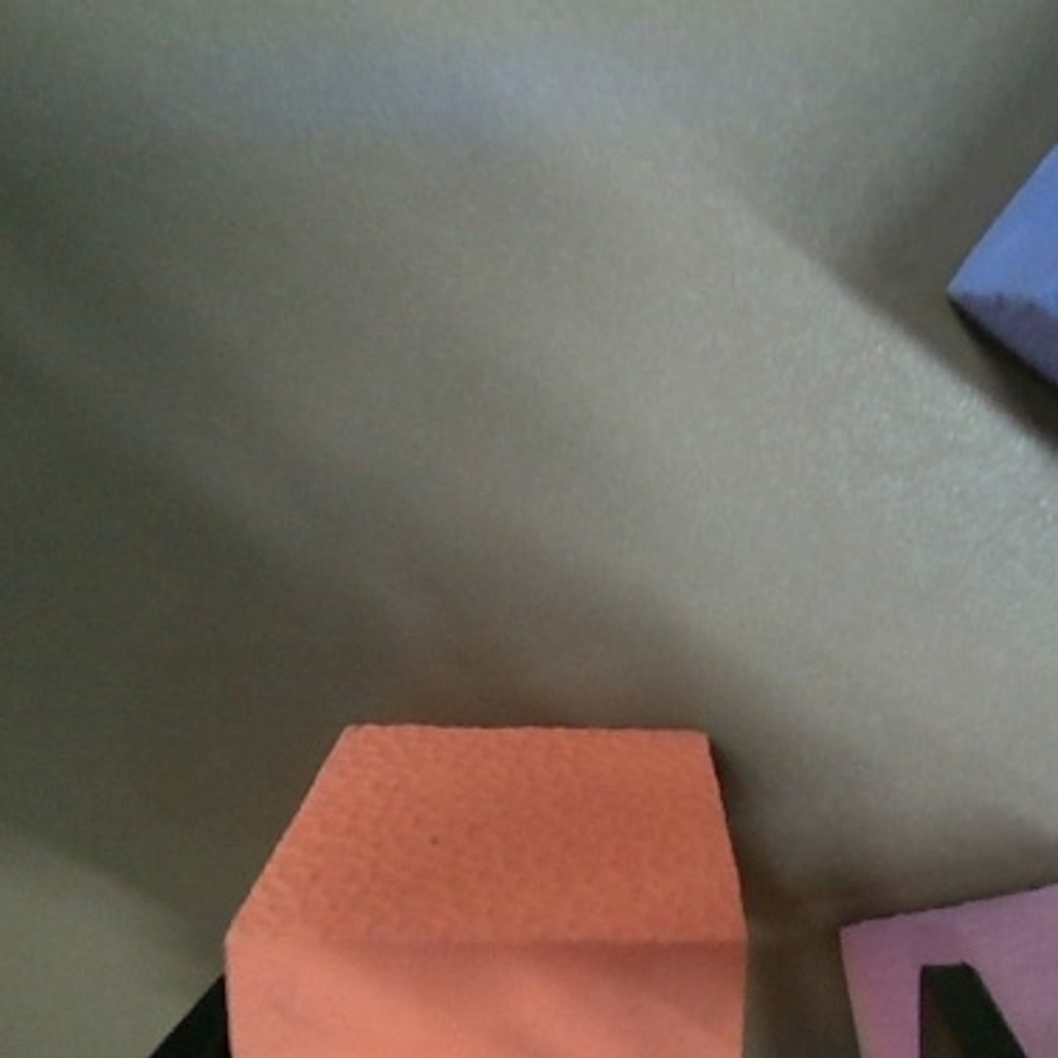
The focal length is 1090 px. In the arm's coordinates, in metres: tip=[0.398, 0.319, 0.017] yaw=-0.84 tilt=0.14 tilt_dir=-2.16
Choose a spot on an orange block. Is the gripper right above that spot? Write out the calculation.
Orange block: pixel (488, 991)
Where the gripper would land: (601, 983)
Gap right in the image ≈ -0.011 m
Gap up in the image ≈ 0.025 m
Image right, in the arm's axes = (cos(yaw), sin(yaw)) = (cos(-0.84), sin(-0.84)) = (0.667, -0.745)
Image up, in the arm's axes = (-sin(yaw), cos(yaw)) = (0.745, 0.667)
Move = gap right × image right + gap up × image up = -0.011 × (0.667, -0.745) + 0.025 × (0.745, 0.667) = (0.011, 0.025) m
Target = tip + move = (0.398, 0.319) + (0.011, 0.025) = (0.409, 0.344) m
Distance to move = √(0.011² + 0.025²) = 0.027 m
Lined up (within 0.02 m)? 0.027 ≥ 0.02, so no
